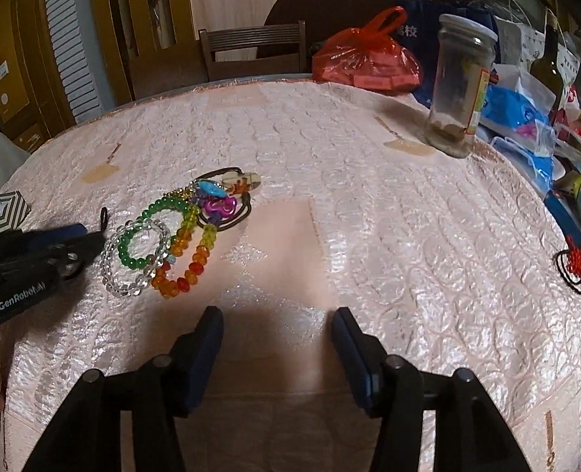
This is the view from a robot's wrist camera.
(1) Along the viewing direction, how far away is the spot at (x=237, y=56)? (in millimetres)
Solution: ~825 mm.
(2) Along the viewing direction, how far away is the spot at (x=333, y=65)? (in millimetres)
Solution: ~415 mm.
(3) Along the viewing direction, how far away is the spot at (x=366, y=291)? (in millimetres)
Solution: ~137 mm.
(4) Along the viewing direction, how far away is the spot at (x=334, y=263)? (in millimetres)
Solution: ~150 mm.
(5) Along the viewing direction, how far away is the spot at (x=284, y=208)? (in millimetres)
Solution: ~184 mm.
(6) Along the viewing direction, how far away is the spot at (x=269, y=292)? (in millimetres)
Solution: ~137 mm.
